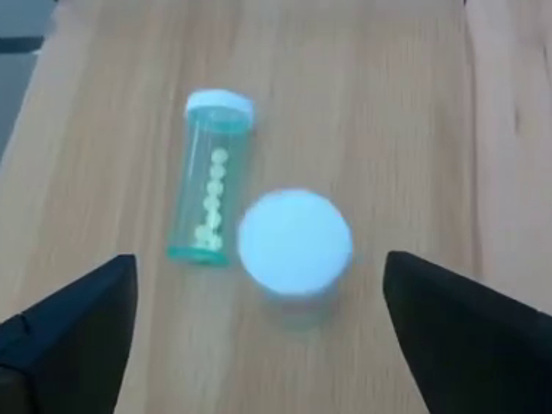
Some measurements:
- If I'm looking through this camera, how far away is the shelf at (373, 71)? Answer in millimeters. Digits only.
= 197
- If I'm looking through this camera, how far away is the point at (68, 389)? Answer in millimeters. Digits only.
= 67
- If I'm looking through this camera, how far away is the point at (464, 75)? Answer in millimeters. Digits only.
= 193
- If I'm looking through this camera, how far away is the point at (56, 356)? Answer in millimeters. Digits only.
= 63
